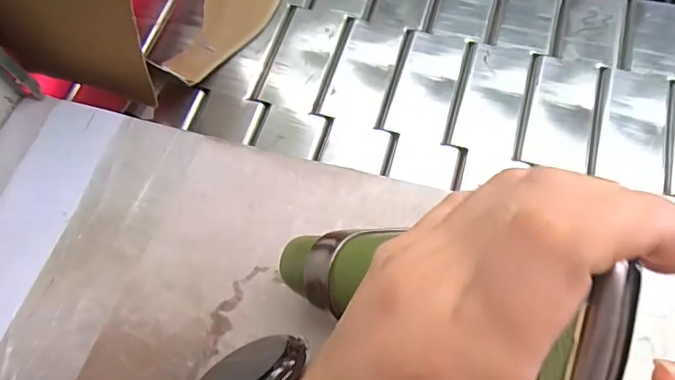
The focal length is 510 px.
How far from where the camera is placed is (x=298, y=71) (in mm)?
522

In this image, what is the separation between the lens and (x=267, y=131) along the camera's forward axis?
0.486 meters

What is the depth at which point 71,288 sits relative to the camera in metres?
0.365

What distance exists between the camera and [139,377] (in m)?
0.332

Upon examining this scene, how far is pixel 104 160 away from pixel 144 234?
80mm

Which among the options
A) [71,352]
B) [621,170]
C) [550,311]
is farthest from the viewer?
[621,170]

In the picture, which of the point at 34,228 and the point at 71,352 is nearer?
the point at 71,352

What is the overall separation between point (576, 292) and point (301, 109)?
40.7cm

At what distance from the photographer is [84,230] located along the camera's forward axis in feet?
1.256

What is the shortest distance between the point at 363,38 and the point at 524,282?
1.494ft

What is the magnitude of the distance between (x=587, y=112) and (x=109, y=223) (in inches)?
17.15

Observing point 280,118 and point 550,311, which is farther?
point 280,118

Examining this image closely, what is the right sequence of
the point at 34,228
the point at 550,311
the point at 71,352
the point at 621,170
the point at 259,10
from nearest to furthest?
the point at 550,311 → the point at 71,352 → the point at 34,228 → the point at 621,170 → the point at 259,10

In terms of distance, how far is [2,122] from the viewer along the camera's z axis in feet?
1.396

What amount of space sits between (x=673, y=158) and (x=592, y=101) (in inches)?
3.37

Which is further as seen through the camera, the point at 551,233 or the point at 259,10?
the point at 259,10

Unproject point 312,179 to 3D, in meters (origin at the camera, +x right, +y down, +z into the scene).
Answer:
(-0.020, -0.008, 0.403)

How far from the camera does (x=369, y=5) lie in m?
0.557

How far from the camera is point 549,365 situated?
5.04 inches

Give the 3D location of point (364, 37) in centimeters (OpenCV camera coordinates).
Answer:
(2.7, -15.7, 53.8)

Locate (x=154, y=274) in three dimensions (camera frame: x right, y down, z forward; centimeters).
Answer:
(-13.5, 6.2, 36.7)

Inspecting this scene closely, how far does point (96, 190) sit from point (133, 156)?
0.128ft

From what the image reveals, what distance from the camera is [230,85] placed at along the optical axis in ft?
1.679
